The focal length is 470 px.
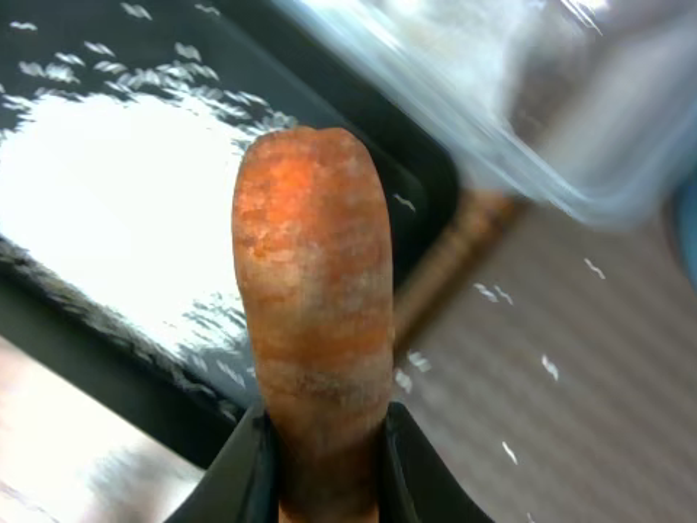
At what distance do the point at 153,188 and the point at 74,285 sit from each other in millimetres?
65

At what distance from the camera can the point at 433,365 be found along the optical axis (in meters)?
0.272

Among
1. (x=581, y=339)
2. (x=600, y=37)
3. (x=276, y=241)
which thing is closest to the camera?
(x=276, y=241)

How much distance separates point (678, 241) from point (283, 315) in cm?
29.6

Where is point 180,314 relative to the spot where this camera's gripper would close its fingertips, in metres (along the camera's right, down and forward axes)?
(-0.082, -0.006, 0.150)

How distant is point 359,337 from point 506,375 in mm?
229

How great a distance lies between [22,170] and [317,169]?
8.68 inches

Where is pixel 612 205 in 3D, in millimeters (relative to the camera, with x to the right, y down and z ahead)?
(95, -20, 176)

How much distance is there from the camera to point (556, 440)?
0.951 feet

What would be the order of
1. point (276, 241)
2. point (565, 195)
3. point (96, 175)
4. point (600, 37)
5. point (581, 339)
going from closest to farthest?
point (276, 241)
point (565, 195)
point (96, 175)
point (600, 37)
point (581, 339)

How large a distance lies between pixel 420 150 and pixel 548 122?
0.073 meters

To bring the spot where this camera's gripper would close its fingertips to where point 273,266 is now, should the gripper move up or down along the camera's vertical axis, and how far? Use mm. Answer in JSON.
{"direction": "up", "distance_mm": 33}

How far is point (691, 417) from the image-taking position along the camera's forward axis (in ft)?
0.993

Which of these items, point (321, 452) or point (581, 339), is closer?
point (321, 452)

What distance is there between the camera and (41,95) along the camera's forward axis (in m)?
0.222

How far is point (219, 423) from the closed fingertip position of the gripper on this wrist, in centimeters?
18.1

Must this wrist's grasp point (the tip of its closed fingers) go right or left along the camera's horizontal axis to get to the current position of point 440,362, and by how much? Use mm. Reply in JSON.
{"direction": "right", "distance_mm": 59}

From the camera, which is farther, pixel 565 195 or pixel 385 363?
pixel 565 195

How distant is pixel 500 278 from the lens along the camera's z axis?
0.894 feet

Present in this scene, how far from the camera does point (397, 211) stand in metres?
0.258

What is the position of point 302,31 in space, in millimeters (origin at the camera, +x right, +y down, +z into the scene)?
(-22, -108, 220)

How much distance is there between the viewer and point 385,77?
0.658 ft

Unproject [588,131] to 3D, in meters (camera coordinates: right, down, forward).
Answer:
(0.108, -0.059, 0.219)

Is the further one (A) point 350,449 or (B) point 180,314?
(B) point 180,314

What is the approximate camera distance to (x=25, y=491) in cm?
24.6

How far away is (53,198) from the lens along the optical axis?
22.8 cm

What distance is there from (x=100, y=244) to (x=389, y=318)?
203mm
